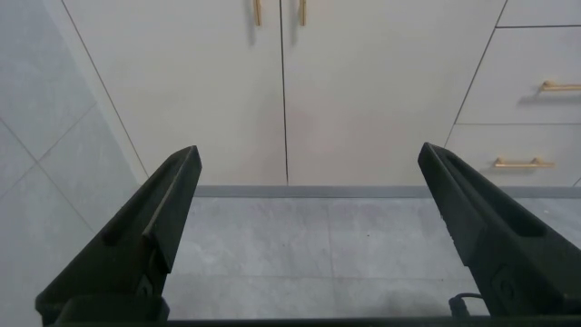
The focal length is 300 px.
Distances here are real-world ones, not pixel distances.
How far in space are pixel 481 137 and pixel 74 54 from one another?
985 millimetres

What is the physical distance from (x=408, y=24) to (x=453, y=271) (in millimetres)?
653

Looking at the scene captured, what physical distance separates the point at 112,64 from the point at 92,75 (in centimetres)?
6.2

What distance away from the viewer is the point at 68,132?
0.618 metres

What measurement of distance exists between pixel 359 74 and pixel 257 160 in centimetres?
35.7

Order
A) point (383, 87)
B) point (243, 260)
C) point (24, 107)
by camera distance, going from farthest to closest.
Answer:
point (243, 260) > point (383, 87) > point (24, 107)

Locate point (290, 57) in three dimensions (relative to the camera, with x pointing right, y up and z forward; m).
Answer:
(0.004, 0.231, 0.621)

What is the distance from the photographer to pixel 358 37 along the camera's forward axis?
58.8cm

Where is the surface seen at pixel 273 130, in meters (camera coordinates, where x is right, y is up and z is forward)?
(-0.039, 0.094, 0.754)

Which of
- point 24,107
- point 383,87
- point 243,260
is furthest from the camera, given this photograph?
point 243,260

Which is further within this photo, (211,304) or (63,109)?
(211,304)

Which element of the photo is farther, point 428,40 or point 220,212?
point 220,212

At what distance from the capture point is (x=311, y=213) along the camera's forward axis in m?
0.963

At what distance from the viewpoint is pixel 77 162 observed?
64.4 centimetres

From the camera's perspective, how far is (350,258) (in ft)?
2.757

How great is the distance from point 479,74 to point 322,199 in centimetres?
57.0

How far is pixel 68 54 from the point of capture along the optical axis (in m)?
0.612

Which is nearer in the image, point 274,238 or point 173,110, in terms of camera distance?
point 173,110

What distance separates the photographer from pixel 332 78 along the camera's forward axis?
0.652m

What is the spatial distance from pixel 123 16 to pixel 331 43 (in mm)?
414

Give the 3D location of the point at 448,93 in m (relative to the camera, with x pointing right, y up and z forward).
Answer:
(0.365, 0.170, 0.669)

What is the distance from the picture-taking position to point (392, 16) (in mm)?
560

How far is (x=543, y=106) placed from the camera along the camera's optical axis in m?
0.696
